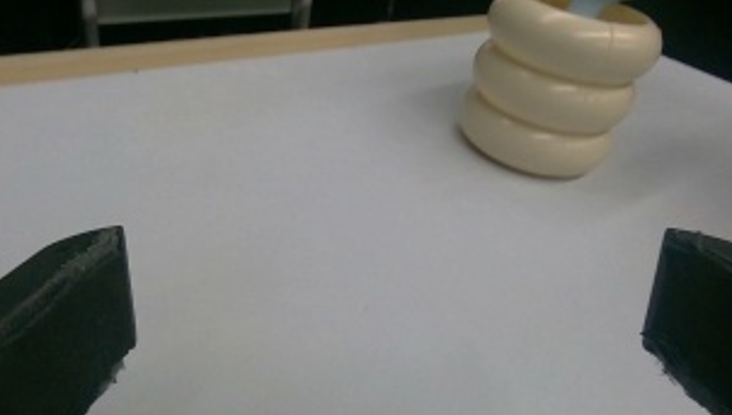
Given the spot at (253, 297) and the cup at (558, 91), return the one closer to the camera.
The spot at (253, 297).
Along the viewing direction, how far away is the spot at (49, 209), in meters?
Approx. 0.234 meters.
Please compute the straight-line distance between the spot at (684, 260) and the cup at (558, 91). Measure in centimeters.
Approx. 24.9 centimeters.
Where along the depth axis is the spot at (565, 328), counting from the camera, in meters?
Approx. 0.242 meters.
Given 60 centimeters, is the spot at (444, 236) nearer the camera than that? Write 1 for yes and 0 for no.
1
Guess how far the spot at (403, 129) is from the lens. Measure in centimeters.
Approx. 36.6 centimeters.
